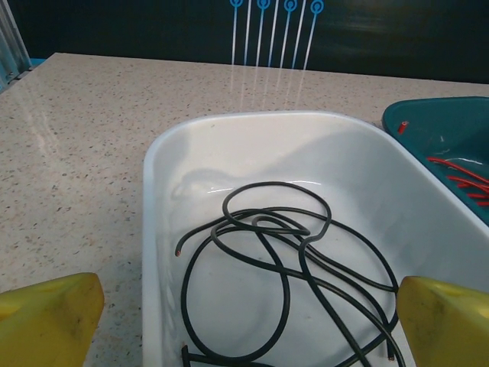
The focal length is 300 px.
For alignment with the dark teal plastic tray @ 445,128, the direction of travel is right.
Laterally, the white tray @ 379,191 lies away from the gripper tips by 92 mm to the right.
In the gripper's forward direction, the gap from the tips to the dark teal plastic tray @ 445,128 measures 199 mm.
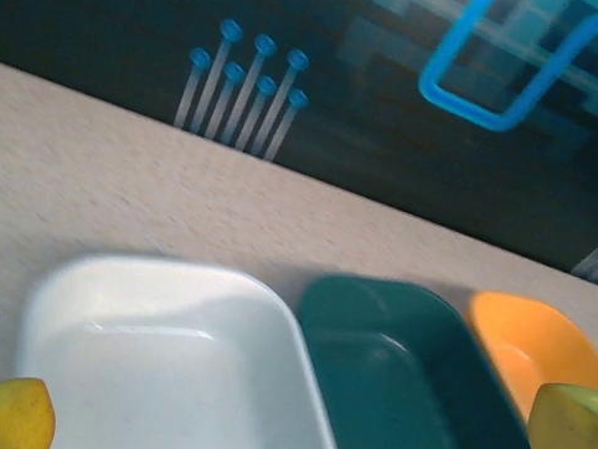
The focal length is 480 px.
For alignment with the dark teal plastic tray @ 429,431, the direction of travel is right.
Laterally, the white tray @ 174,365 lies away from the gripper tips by 79 mm to the left.
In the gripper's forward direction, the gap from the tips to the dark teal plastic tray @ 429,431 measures 206 mm.
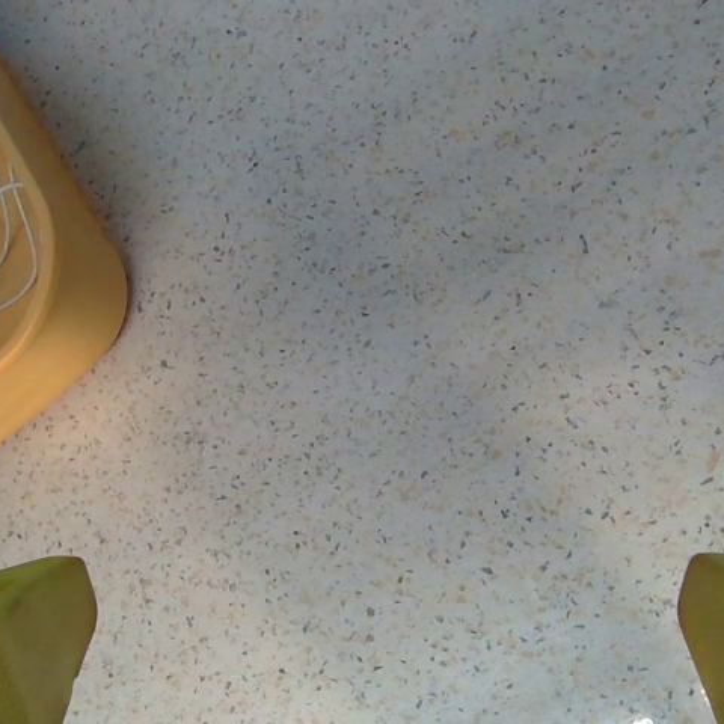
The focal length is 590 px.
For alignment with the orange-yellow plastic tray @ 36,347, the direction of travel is left.
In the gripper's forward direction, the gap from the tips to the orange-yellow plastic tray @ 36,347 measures 137 mm.
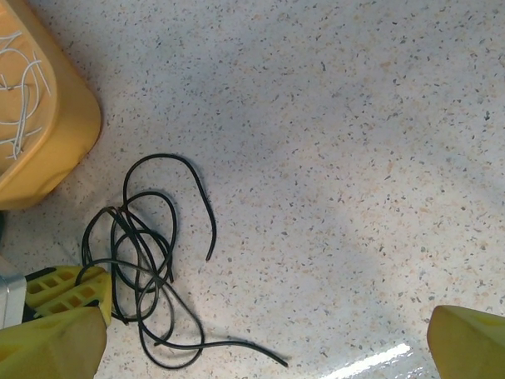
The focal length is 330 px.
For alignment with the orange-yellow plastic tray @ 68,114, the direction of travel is left.
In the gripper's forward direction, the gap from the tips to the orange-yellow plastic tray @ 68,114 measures 190 mm.
